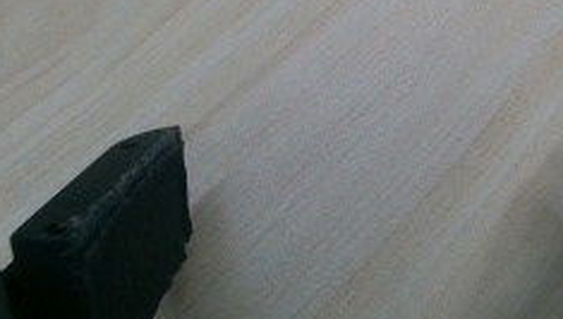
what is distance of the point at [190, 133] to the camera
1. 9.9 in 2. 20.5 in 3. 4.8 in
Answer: 3
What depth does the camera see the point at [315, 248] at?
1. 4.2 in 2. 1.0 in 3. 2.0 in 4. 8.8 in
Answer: 1
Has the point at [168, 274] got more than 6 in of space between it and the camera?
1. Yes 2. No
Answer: 2
